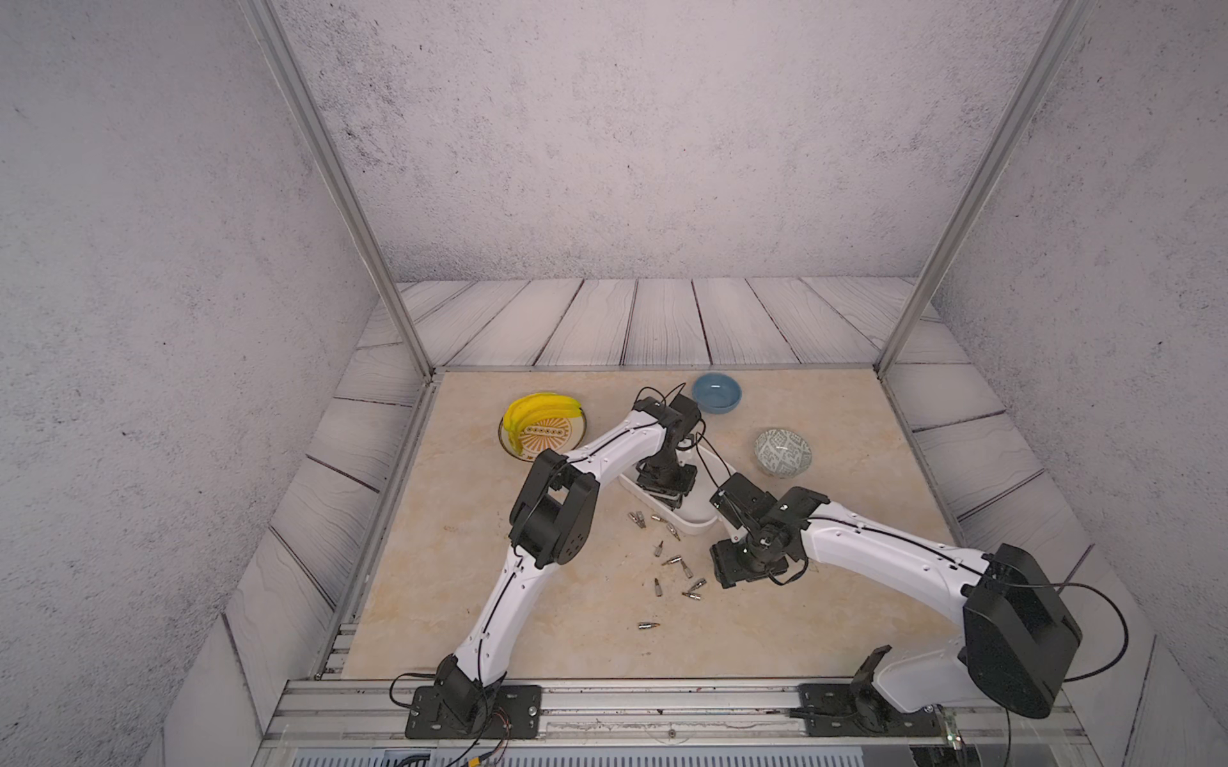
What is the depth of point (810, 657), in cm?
80.1
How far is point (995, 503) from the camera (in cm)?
90.4
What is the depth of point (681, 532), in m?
0.936
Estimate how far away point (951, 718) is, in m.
0.727
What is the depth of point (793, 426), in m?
1.117
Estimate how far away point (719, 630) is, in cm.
82.8
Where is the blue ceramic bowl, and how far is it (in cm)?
(715, 392), 116.2 cm
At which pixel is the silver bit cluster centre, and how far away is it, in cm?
(671, 529), 93.9 cm
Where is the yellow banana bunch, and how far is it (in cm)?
(523, 411), 107.5 cm
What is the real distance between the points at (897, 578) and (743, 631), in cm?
40.0
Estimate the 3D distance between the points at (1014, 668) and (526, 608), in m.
0.529
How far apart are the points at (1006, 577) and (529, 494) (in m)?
0.524
